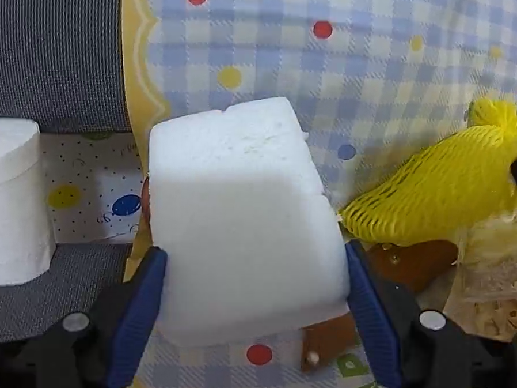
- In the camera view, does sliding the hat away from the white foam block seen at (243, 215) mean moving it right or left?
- Right.
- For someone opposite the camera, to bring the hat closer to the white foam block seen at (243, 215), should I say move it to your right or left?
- Right.
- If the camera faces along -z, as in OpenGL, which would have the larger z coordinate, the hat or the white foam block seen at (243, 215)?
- The white foam block.
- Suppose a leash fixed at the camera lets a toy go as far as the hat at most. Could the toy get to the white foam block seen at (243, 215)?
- Yes.
